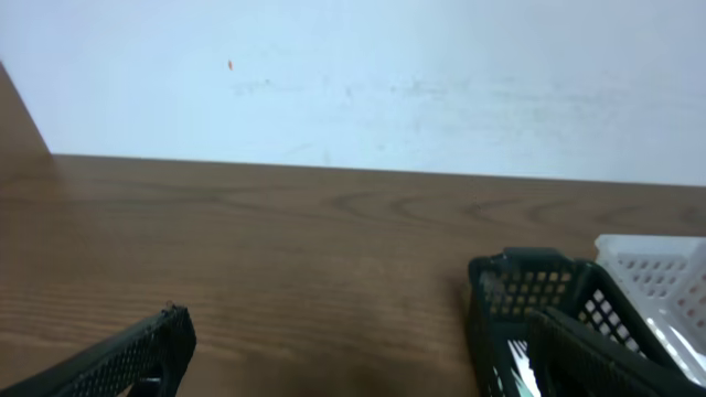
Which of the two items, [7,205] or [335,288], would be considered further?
[7,205]

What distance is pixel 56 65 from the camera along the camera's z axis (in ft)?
1.78

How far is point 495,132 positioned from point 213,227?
0.45 meters

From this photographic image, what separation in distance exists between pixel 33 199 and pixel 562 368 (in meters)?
0.69

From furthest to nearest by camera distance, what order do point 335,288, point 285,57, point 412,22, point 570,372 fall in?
point 285,57
point 412,22
point 335,288
point 570,372

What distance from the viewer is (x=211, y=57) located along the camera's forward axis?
1.721 ft

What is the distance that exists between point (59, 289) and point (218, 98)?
1.078 ft

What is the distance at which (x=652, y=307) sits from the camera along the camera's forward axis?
399mm

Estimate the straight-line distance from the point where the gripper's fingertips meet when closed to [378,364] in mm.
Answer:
271

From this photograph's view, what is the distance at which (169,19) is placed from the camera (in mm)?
497

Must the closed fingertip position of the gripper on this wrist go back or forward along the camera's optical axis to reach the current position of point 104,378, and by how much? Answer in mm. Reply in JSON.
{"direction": "back", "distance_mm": 30}

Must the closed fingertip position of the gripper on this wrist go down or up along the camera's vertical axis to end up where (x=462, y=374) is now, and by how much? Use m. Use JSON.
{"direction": "down", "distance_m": 0.129}

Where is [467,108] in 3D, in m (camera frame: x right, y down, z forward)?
(0.172, -0.140, 0.550)

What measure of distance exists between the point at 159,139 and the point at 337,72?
1.080 ft

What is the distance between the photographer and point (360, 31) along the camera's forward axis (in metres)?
0.49

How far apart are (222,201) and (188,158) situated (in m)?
0.15

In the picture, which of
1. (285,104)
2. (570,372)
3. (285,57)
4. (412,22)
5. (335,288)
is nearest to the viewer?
(570,372)

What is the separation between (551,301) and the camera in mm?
359

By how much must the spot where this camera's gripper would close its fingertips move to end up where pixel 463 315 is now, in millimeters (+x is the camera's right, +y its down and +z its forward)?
(117, 92, 289)

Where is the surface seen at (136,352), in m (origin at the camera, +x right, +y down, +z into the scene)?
(-0.046, 0.032, 0.074)

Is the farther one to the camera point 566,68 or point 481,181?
point 481,181

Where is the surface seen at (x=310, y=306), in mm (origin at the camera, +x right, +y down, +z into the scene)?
(-49, 115, 388)

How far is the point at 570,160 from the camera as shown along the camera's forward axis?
597mm

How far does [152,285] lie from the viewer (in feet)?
1.32

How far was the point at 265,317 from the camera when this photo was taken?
0.37 m

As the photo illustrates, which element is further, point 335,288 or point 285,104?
point 285,104

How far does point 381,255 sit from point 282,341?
162mm
